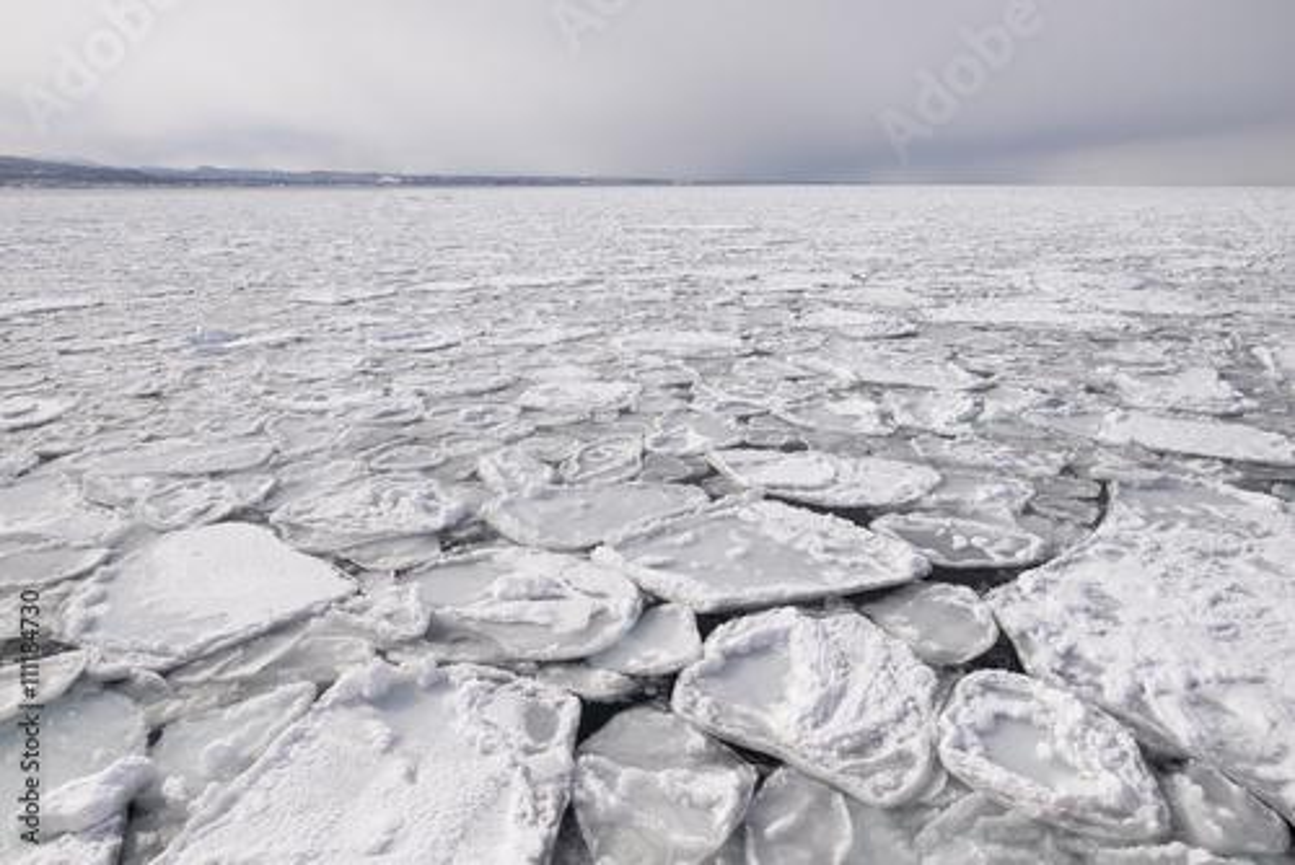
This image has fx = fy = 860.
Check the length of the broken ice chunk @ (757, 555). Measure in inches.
70.9 in
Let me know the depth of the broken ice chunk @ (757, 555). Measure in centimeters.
470.9 cm
